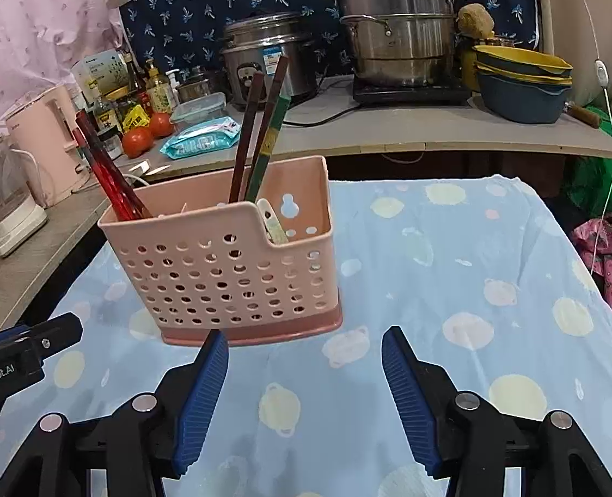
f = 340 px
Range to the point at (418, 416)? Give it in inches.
I'd estimate 3.1 in.

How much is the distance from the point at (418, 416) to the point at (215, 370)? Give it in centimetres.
The distance is about 6.5 cm.

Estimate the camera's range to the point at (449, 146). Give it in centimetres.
Around 54.1 cm.

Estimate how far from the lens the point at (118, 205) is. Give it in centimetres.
26.2 cm, roughly.

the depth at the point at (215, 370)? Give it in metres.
Maybe 0.104 m.

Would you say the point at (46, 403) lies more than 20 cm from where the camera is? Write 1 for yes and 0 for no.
1

